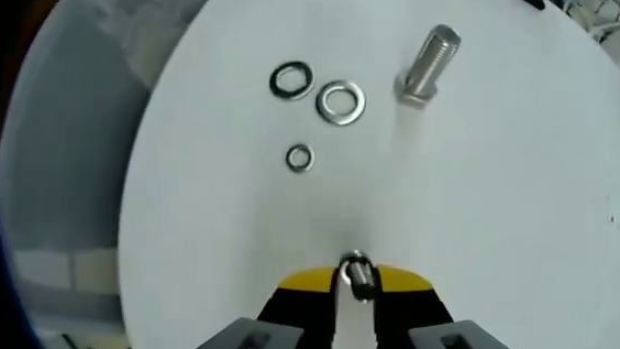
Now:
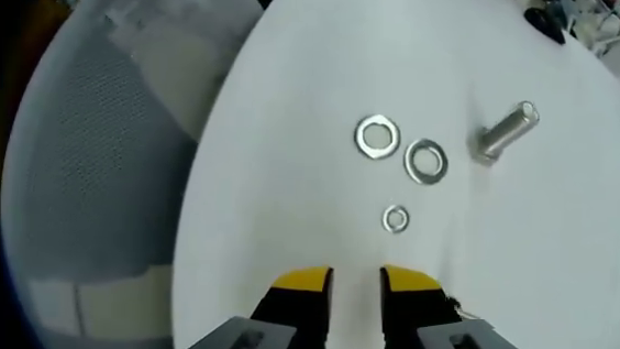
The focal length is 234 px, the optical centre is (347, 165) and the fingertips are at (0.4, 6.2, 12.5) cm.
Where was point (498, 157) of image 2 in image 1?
[430, 99]
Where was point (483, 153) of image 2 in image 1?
[410, 94]
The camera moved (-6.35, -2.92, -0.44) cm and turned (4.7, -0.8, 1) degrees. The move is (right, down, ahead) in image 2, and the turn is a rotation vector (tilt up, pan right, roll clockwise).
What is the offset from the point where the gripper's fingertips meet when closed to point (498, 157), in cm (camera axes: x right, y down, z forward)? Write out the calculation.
Same point in image 1: (430, 99)
Lens distortion: too large to triangulate
Depth ≈ 16.4 cm
Right of the camera ≈ 12.5 cm
Down from the camera ≈ -0.7 cm
From the fingertips = (right, down, depth) - fingertips = (12.5, -0.7, 16.4) - (0.4, 6.2, 12.5) = (12.1, -6.9, 3.9) cm
Between the fingers? no
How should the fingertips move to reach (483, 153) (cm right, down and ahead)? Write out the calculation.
Same point in image 1: (410, 94)
Lens distortion: too large to triangulate
Depth ≈ 16.5 cm
Right of the camera ≈ 10.9 cm
Down from the camera ≈ -1.0 cm
From the fingertips = (right, down, depth) - fingertips = (10.9, -1.0, 16.5) - (0.4, 6.2, 12.5) = (10.5, -7.2, 4.0) cm
Between the fingers? no
